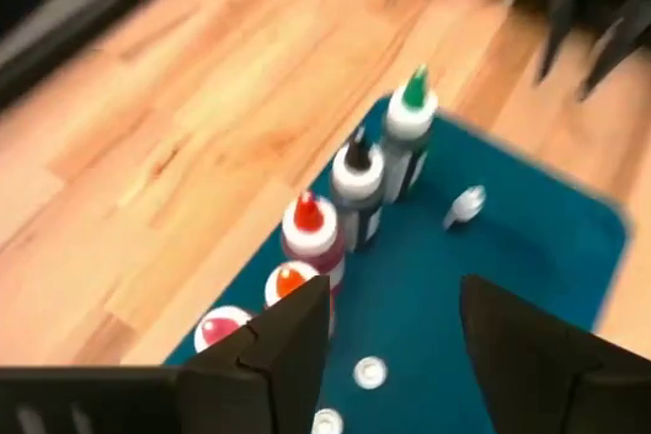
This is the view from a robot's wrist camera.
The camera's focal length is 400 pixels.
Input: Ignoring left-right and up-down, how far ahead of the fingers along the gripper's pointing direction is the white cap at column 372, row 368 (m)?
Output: 0.120 metres
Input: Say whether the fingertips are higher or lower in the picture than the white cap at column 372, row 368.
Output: higher
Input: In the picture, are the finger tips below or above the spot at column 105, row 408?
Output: above
